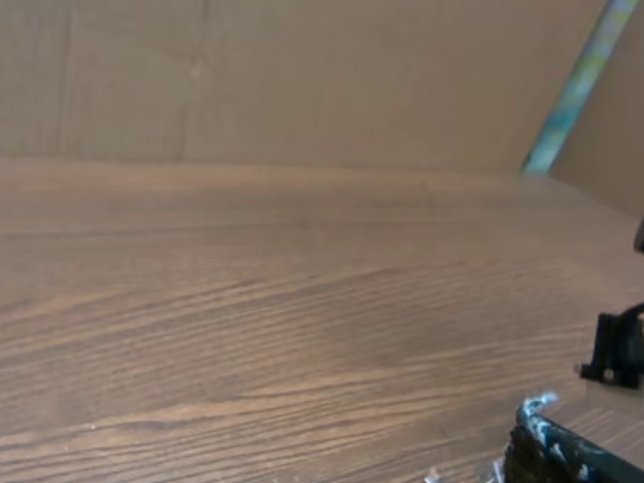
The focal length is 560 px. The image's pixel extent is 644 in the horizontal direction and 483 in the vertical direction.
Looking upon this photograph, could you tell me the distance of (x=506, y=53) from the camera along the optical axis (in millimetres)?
890

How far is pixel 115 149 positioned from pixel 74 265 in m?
0.24

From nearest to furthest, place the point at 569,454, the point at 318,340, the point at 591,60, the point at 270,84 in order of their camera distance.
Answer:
1. the point at 569,454
2. the point at 318,340
3. the point at 270,84
4. the point at 591,60

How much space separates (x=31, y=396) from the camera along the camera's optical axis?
0.30m

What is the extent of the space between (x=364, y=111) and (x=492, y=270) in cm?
29.2

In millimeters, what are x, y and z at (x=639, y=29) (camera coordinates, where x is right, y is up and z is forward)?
(509, 344, 972)

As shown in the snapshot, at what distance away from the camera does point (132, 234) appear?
0.48m

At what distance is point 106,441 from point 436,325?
0.996ft

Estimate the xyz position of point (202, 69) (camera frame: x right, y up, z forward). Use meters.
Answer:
(-0.138, 0.199, 0.626)

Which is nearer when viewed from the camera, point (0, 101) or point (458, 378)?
point (458, 378)

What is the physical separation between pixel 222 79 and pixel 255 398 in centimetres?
42.1

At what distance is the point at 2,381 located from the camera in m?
0.30

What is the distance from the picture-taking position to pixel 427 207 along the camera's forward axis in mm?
759

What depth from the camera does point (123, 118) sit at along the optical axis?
1.976ft

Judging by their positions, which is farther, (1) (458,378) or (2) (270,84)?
(2) (270,84)

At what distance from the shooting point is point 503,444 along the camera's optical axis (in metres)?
0.39

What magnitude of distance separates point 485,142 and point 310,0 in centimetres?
43.9

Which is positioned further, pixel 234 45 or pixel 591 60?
pixel 591 60

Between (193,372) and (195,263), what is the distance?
0.452 feet

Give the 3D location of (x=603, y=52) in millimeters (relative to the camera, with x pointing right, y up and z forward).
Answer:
(472, 322, 1009)

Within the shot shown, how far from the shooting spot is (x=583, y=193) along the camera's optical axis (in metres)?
1.04

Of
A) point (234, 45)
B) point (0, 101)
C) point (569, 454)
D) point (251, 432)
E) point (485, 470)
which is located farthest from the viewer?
point (234, 45)

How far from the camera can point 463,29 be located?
0.82m
